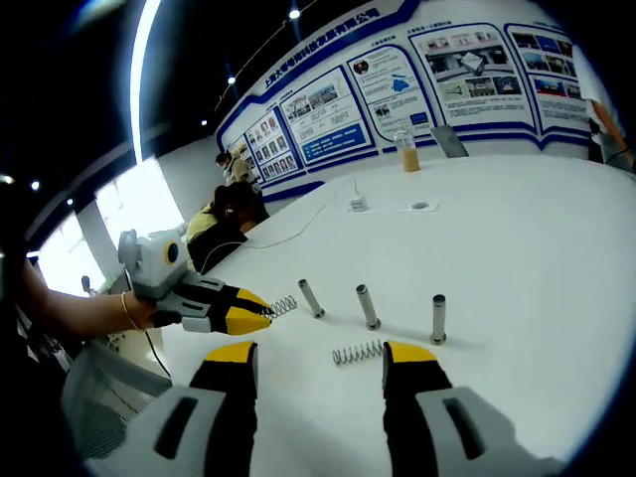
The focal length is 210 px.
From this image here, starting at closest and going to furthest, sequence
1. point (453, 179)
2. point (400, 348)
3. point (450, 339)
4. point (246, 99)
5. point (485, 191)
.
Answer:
point (400, 348) → point (450, 339) → point (485, 191) → point (453, 179) → point (246, 99)

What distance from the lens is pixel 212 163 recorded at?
4.170m

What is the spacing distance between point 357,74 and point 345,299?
7.826ft

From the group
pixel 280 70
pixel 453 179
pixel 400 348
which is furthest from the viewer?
pixel 280 70

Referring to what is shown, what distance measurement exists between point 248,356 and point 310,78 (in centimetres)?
285.7

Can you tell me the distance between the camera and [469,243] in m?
0.268

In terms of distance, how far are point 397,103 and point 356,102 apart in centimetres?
48.8

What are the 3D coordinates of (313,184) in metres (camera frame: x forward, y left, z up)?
(3.098, 0.126, 0.938)

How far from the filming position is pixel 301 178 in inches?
125.17

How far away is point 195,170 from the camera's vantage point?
3.904 meters

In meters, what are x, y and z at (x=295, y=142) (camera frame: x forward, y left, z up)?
(2.794, 0.384, 1.516)

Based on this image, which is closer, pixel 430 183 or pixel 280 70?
pixel 430 183

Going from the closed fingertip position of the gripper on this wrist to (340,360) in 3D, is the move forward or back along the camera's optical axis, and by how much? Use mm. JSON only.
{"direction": "forward", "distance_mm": 69}

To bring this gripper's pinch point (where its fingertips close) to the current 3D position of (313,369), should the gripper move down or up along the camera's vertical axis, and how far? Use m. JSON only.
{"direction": "down", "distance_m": 0.071}

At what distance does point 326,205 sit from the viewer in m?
0.756

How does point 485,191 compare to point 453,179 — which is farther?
point 453,179

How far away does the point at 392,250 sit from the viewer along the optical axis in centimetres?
34.4

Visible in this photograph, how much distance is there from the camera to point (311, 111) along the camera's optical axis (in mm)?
2310

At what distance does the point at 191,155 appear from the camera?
3.774 meters

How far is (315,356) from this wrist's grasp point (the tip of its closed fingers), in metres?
0.108

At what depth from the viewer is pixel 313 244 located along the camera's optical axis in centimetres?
48.5

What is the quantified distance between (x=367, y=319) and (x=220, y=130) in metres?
5.002

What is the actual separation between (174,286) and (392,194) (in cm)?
59.6

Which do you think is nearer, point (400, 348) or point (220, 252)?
point (400, 348)

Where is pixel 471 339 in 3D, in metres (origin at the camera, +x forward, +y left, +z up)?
(0.149, -0.145, -0.091)

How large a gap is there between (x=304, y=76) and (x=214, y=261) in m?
2.590

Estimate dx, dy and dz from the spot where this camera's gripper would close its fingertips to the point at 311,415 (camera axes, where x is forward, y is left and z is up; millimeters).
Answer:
(21, 14, -96)
